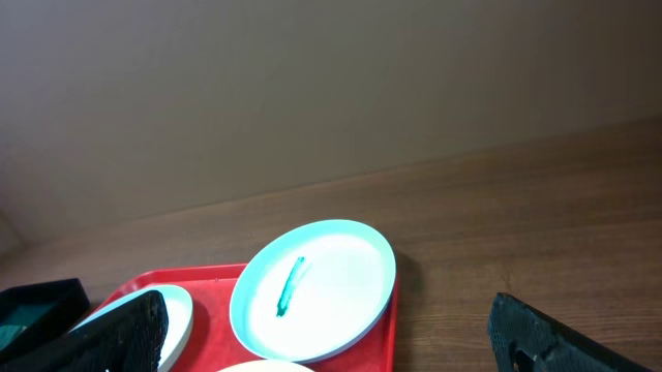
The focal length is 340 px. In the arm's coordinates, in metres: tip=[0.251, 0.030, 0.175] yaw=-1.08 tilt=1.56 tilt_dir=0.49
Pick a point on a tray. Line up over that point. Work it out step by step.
Tray: at (207, 279)
Spot straight below the gripper: below the image
Offset right in the image ≈ -0.229 m
Offset up in the image ≈ 0.293 m
Image right, in the arm's axes = (cos(yaw), sin(yaw)) = (cos(-1.08), sin(-1.08)) = (0.471, -0.882)
Image up, in the arm's axes = (-sin(yaw), cos(yaw)) = (0.882, 0.471)
Move = offset right × image right + offset up × image up = -0.229 × (0.471, -0.882) + 0.293 × (0.882, 0.471) = (0.151, 0.340) m
Goal = tip + move = (0.251, 0.030) + (0.151, 0.340) = (0.402, 0.370) m
Length of the move = √(0.151² + 0.340²) = 0.372 m
Lined up to begin with (within 0.02 m)? 0.372 ≥ 0.02, so no
